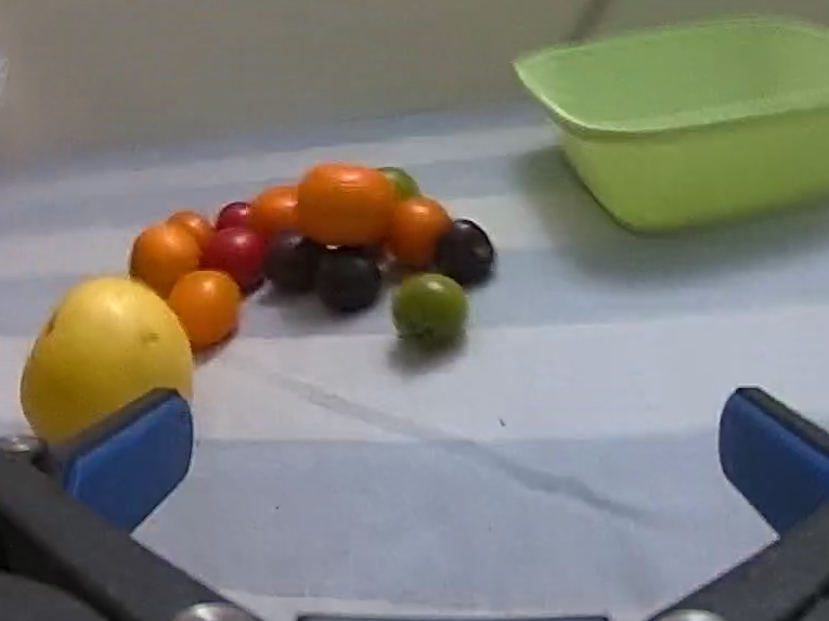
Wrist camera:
Query: From the viewpoint of someone looking back toward the camera, is the small green fruit near x=429, y=308 left of the large yellow fruit near x=106, y=357?
Result: yes
Query: To slide the small green fruit near x=429, y=308 until it touches the large yellow fruit near x=106, y=357, which way, right or left, must the small green fruit near x=429, y=308 be pushed as seen in the image?
Result: left
Query: A card covers exactly one half of the image, right or left. Which half must it be if the part of the green plastic basin near x=733, y=121 is hidden?
Result: right
